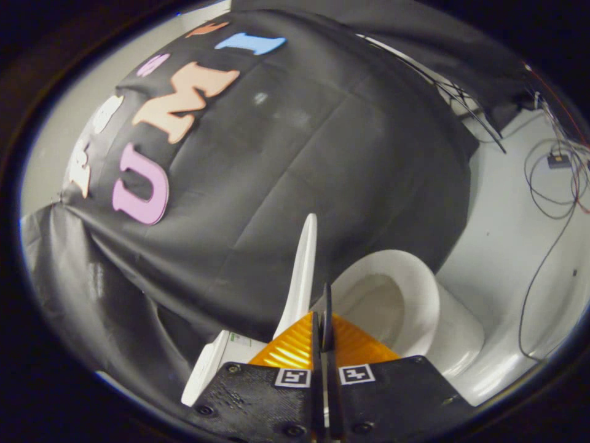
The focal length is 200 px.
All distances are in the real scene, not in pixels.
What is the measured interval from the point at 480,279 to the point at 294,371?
55.8cm

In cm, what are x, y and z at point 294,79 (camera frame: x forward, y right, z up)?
(42.1, -2.3, 46.7)

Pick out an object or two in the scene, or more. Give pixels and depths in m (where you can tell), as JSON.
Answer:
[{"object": "white toilet lid", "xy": [302, 271]}, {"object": "black cloth wall", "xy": [292, 160], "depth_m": 0.481}, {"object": "open toilet bowl", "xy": [396, 295]}, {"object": "small black box", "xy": [559, 162]}, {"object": "white tank", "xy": [211, 363]}]

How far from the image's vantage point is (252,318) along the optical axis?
60.0 cm

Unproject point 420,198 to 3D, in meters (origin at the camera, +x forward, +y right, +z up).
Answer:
(0.466, 0.342, 0.076)

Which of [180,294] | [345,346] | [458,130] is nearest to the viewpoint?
[345,346]

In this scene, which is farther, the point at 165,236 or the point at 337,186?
the point at 165,236

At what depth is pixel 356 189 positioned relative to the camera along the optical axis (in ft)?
1.568

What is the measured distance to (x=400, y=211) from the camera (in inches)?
18.82

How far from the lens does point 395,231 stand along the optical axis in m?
0.490

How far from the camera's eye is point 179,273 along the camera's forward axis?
0.615 m

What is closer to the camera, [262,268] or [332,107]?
[332,107]

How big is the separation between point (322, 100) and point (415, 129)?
27.5 centimetres

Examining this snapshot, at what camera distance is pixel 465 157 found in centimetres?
44.1

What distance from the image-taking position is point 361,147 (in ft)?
1.482

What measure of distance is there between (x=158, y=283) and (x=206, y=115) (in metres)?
0.684

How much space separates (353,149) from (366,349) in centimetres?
48.7

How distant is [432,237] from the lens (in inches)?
18.93
